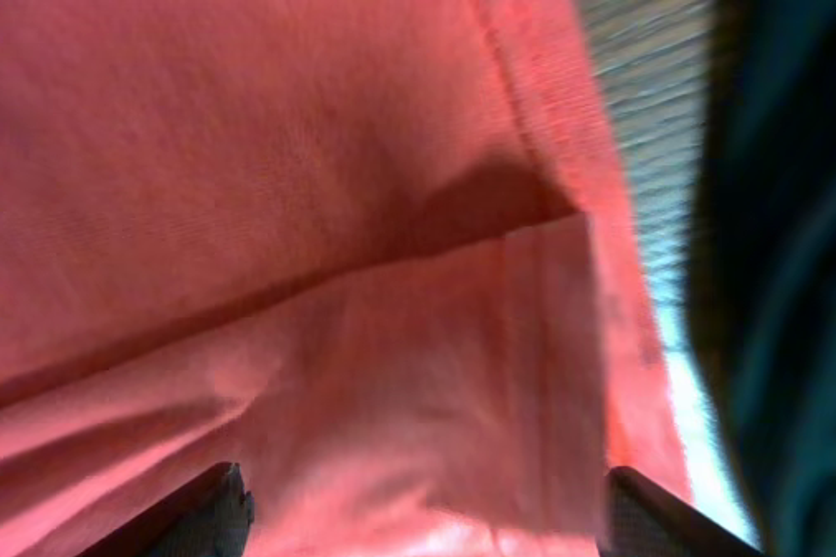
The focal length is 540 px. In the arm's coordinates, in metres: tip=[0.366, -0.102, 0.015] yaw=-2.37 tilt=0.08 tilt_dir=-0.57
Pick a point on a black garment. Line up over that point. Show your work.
Black garment: at (831, 197)
Spot straight below the gripper: (422, 447)
Error right in the picture ≈ 0.068 m
Error up in the picture ≈ 0.051 m
Picture right, in the arm's axes = (cos(yaw), sin(yaw)) = (cos(-2.37), sin(-2.37)) = (-0.717, -0.697)
Picture up, in the arm's axes = (-sin(yaw), cos(yaw)) = (0.697, -0.717)
Move = error right × picture right + error up × picture up = 0.068 × (-0.717, -0.697) + 0.051 × (0.697, -0.717) = (-0.013, -0.084) m
Target = tip + move = (0.366, -0.102) + (-0.013, -0.084) = (0.353, -0.186) m
Distance to move = √((-0.013)² + (-0.084)²) = 0.085 m
Lined up before the move (within 0.02 m)? 0.085 ≥ 0.02, so no
